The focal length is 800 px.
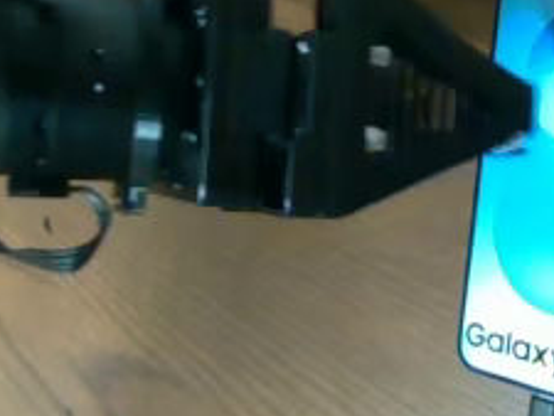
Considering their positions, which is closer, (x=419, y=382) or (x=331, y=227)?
(x=419, y=382)

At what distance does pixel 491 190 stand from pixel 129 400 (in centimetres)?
27.1

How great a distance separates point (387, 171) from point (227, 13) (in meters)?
0.055

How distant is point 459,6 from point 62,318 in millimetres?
335

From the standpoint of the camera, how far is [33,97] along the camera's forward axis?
20.1cm

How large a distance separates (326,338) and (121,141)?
168mm

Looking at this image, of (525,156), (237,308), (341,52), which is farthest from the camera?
(237,308)

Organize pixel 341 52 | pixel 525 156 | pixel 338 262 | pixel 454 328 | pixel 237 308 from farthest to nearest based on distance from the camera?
pixel 237 308 → pixel 338 262 → pixel 454 328 → pixel 525 156 → pixel 341 52

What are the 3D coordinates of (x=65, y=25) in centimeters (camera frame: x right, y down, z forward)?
(-5.1, -4.5, 20.3)

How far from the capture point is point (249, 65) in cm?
19.6

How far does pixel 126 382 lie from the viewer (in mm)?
466

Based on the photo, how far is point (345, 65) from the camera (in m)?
0.190

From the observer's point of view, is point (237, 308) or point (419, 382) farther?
point (237, 308)

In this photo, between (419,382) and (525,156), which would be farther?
(419,382)

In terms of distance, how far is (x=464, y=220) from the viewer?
0.963 ft

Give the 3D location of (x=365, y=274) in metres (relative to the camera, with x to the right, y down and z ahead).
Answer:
(0.038, 0.028, 0.330)

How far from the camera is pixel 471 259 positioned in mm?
282

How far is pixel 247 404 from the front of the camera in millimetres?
385

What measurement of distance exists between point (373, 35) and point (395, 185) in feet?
0.125

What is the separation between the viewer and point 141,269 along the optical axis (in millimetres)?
454

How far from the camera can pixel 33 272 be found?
21.76 inches

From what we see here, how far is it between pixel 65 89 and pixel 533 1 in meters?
0.156

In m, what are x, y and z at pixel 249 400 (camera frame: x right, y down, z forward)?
(-0.012, 0.091, 0.384)
